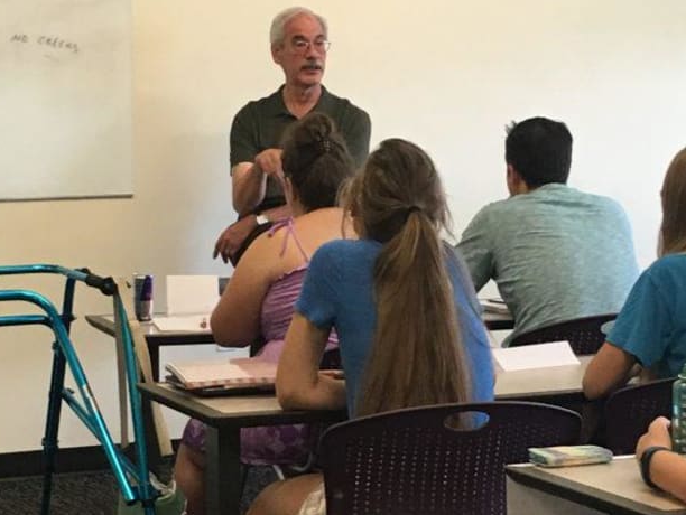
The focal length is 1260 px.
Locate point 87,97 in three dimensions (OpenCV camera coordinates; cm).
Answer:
(-92, -58, 455)

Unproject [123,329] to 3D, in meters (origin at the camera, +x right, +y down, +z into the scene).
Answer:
(-0.51, 0.17, 2.92)

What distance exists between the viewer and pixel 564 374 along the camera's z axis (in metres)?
2.74

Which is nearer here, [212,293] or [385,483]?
[385,483]

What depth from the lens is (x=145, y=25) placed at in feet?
15.2

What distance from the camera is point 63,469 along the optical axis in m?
4.70

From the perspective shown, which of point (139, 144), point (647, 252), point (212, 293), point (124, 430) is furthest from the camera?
point (647, 252)

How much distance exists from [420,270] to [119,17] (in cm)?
262

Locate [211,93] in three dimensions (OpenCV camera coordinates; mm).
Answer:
(-499, -622, 4773)

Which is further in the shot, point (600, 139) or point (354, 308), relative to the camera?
point (600, 139)

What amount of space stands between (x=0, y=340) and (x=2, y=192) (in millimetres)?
544

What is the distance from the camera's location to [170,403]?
8.06 feet

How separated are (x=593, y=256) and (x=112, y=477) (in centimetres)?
212

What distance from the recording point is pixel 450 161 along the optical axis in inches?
203

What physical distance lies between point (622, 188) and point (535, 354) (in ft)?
8.86

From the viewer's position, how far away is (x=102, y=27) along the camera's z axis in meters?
4.55

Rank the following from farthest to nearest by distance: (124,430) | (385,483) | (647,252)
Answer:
1. (647,252)
2. (124,430)
3. (385,483)

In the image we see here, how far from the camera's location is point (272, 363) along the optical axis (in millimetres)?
2781

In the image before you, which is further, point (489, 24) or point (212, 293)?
point (489, 24)

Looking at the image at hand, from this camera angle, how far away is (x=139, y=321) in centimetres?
361

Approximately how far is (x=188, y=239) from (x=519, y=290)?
1.74 metres

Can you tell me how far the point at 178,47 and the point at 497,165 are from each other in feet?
4.65

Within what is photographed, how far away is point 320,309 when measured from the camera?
2339mm
